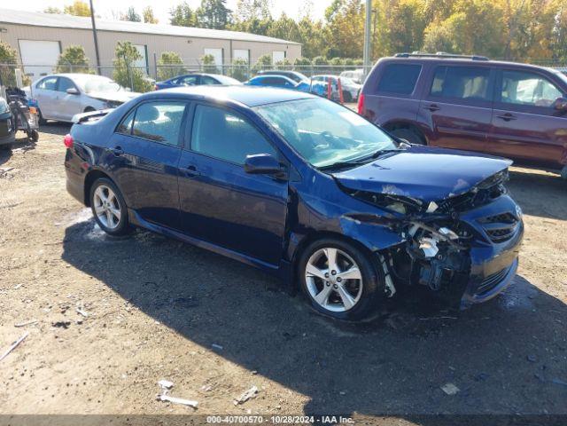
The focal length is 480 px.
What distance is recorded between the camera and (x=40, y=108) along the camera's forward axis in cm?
1392

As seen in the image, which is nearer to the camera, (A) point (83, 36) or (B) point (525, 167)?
(B) point (525, 167)

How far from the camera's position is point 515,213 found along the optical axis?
373 cm

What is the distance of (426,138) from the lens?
783cm

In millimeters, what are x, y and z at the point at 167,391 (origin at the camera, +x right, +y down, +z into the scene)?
(-724, 1118, 2979)

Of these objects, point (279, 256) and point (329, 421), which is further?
point (279, 256)

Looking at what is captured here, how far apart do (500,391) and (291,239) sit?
1.78 metres

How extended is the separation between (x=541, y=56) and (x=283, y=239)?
42.3 meters

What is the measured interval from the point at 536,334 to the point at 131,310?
3.16 m

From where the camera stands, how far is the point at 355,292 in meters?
3.64

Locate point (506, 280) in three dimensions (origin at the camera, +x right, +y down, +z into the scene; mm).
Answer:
(1721, 517, 3672)

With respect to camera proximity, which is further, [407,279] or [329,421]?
[407,279]

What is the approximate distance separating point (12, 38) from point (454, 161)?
114 feet

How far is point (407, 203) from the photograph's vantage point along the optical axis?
3.38m

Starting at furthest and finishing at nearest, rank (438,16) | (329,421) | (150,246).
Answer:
(438,16)
(150,246)
(329,421)

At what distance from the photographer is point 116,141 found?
5.03 metres

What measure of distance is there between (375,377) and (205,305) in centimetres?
156

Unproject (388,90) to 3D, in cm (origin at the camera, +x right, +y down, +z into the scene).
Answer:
(178, -207, 806)

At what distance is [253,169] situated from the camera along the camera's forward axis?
3.66 metres

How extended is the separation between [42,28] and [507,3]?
1411 inches

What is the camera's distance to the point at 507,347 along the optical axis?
3391mm

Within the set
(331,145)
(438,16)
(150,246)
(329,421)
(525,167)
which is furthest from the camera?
(438,16)

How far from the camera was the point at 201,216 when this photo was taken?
4.35 meters
